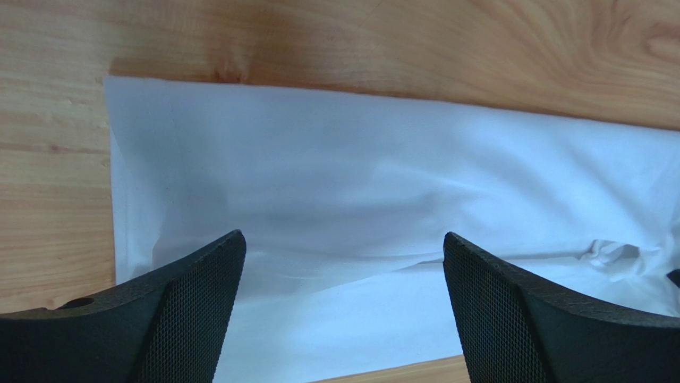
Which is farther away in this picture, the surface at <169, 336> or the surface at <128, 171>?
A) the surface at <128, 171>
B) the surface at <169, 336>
A
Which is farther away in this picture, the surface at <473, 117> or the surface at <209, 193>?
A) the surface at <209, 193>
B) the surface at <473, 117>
B
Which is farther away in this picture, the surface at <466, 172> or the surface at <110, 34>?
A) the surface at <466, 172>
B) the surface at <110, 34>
A
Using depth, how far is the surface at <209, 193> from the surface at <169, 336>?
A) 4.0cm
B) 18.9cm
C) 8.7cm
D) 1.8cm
C
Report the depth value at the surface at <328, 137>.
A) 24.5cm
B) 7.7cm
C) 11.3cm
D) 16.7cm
D
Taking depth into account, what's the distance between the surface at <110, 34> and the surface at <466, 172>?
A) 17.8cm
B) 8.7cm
A
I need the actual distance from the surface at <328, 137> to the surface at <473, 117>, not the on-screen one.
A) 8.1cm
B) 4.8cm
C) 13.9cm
A
